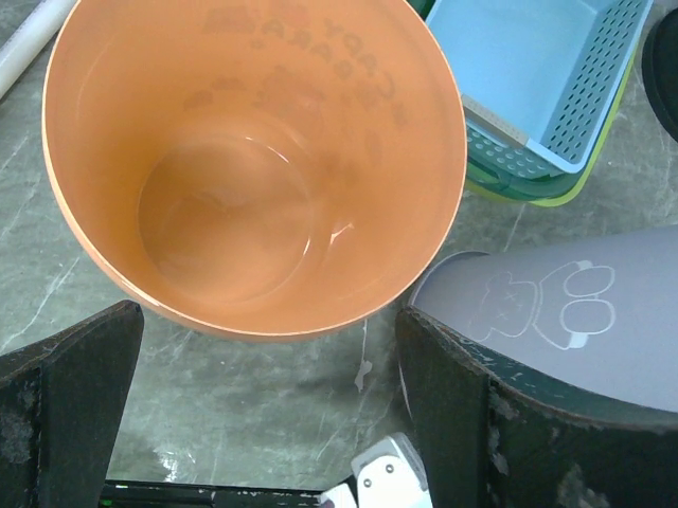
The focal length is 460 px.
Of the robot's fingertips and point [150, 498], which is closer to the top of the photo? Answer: the robot's fingertips
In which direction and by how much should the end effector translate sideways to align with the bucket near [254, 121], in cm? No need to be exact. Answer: 3 centimeters left
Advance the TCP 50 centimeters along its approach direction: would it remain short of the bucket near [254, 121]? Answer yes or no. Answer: no
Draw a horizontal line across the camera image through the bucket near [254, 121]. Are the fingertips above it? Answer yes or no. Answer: no
